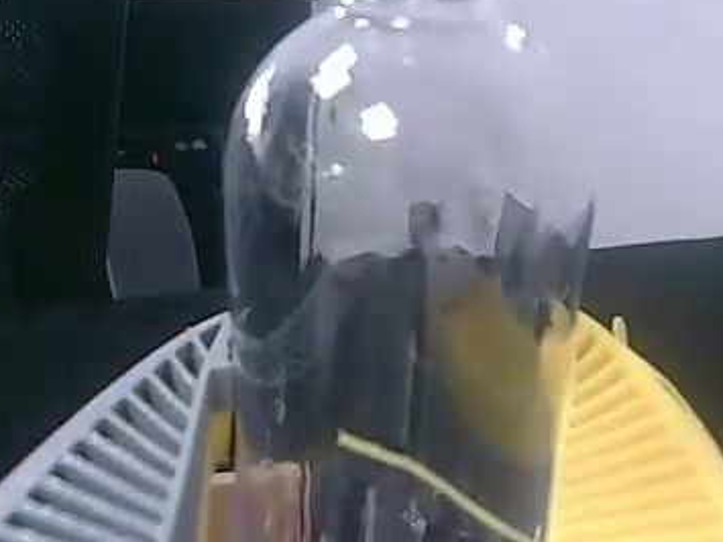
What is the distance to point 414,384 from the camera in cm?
9.9

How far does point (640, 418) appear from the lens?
104 mm

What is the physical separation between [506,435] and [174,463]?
0.115 ft

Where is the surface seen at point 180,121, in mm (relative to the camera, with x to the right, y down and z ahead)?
(-336, -277, 1705)

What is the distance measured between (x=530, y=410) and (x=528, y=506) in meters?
0.01

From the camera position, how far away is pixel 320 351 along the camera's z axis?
100 millimetres

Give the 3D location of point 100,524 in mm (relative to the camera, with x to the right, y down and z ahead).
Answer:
(-25, 24, 91)

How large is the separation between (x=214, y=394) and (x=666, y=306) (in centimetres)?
36.2

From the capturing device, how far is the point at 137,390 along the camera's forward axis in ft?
0.35

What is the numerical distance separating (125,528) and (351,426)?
25 mm

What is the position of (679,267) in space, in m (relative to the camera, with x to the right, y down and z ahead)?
(0.149, -0.002, 0.433)

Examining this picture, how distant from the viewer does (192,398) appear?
0.352 feet

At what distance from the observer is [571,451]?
10.2 cm

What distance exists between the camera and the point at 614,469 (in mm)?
99

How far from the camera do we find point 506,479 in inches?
3.98

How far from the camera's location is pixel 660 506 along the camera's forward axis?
0.309ft
